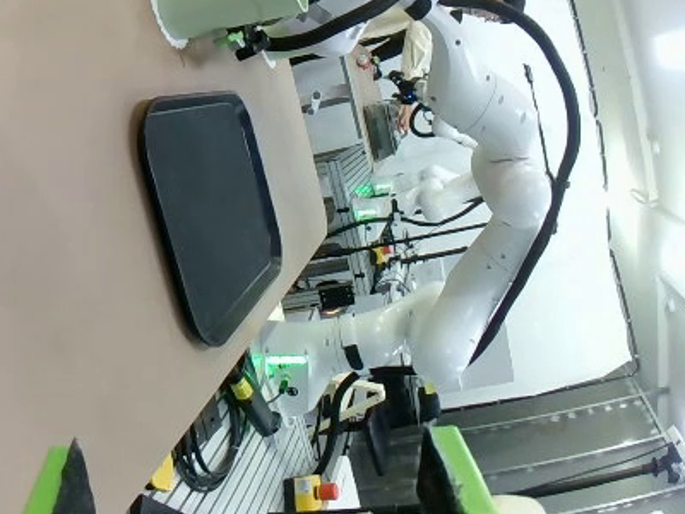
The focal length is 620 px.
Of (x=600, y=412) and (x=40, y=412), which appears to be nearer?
(x=40, y=412)

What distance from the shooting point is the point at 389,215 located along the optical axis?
9.545 ft

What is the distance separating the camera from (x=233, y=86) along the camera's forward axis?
0.84 metres

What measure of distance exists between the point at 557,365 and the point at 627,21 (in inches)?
101.66

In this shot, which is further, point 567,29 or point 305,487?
point 567,29

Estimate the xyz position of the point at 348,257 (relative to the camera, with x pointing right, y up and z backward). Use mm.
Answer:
(30, -5, -2974)

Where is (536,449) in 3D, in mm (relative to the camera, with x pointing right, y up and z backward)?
(1524, -1476, -4484)

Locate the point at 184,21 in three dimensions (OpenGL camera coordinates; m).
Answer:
(-0.177, 0.270, -0.656)

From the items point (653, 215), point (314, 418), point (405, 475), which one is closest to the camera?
point (314, 418)

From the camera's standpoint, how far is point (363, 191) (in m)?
3.07

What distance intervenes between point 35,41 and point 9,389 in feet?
0.85

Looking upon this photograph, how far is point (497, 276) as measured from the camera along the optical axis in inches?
40.04

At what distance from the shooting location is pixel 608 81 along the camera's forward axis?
399.4cm

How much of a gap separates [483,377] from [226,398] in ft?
13.15

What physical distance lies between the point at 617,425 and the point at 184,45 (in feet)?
15.31

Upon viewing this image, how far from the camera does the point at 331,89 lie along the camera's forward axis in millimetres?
3008

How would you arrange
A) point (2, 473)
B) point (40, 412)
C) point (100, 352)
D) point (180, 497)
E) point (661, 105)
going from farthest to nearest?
point (661, 105), point (180, 497), point (100, 352), point (40, 412), point (2, 473)

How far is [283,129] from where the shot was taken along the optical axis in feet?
3.55

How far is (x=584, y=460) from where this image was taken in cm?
418.6

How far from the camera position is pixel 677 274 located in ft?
12.35

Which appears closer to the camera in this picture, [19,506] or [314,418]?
[19,506]

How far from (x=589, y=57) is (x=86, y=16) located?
413.0 cm

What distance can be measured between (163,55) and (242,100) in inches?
10.02
